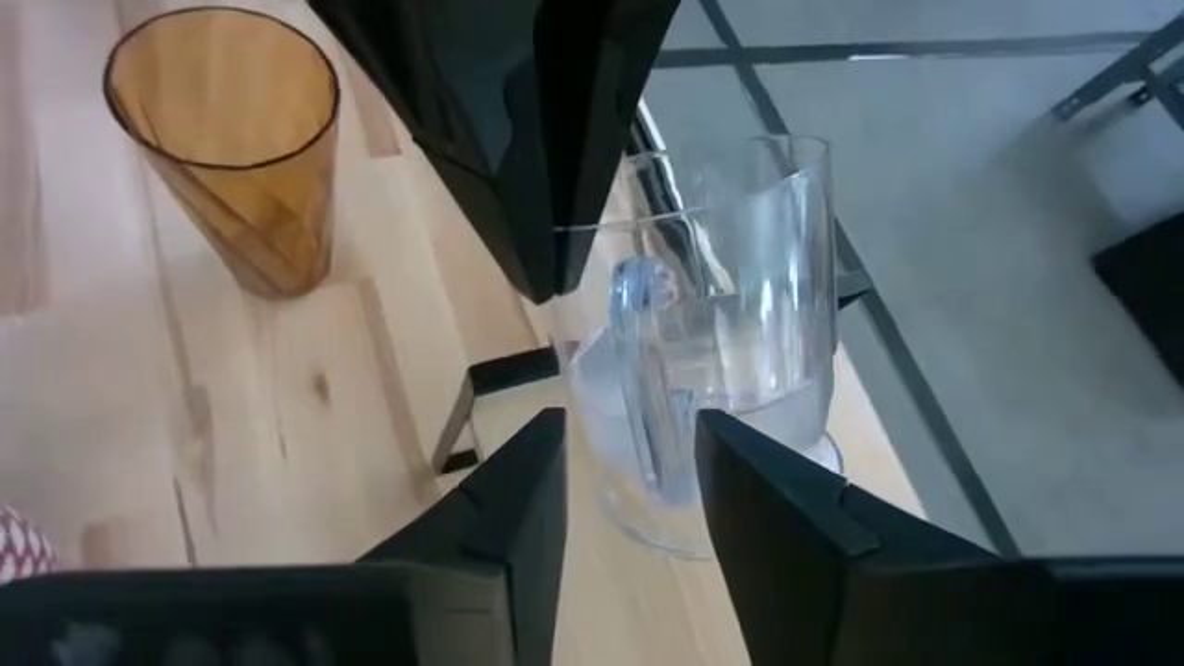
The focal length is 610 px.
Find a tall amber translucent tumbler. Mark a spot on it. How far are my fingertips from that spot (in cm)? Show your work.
Where the fingertips would meet: at (647, 433), depth ≈ 10.9 cm
Tall amber translucent tumbler: at (219, 82), depth ≈ 29.5 cm
Forward = object depth - fingertip depth = 29.5 - 10.9 = 18.6 cm
Right of the fingertips ≈ -19.3 cm
Down from the fingertips ≈ -14.1 cm
Total distance = √(forward² + right² + down²) = √(18.6² + (-19.3)² + (-14.1)²) = 30.3 cm
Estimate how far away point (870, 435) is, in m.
0.302
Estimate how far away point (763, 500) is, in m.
0.079
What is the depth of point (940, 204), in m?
2.022
